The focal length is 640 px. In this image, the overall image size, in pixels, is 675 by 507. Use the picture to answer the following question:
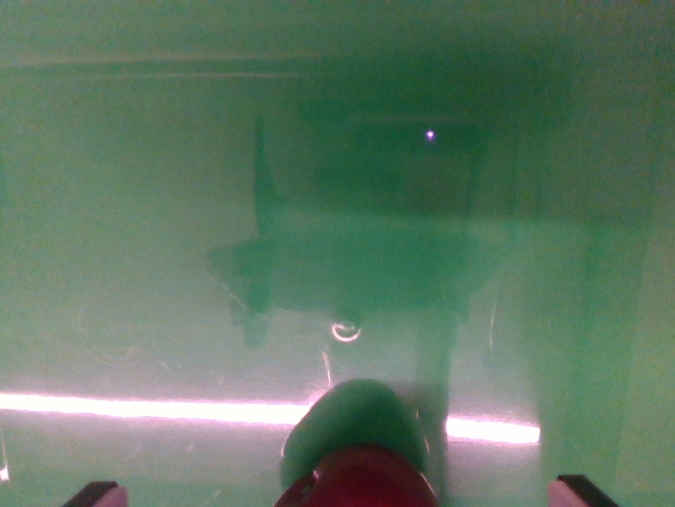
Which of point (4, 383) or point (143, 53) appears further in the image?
point (4, 383)

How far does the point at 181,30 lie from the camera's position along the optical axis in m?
0.188

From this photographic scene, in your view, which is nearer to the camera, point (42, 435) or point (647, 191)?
point (647, 191)

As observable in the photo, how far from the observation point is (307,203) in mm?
198

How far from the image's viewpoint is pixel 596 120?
19.1cm

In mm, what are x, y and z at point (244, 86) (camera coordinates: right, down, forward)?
(-29, -52, 191)

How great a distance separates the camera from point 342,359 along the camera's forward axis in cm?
20.9

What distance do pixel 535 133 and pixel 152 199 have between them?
11.8cm

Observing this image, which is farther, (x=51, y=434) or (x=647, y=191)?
(x=51, y=434)

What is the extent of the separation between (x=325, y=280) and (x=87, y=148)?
83mm

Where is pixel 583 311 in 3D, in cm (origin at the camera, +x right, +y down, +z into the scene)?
(7.6, 1.6, 20.3)

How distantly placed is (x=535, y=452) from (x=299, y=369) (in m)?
0.083

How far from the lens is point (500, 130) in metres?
0.192

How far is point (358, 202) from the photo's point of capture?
0.198 meters

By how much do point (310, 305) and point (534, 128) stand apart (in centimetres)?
8.7

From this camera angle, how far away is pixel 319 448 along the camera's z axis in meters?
0.215

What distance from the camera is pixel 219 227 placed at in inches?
7.90

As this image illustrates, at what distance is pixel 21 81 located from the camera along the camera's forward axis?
19.2 centimetres

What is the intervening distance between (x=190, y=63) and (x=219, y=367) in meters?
0.095

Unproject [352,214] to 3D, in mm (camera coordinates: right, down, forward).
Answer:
(3, -14, 199)
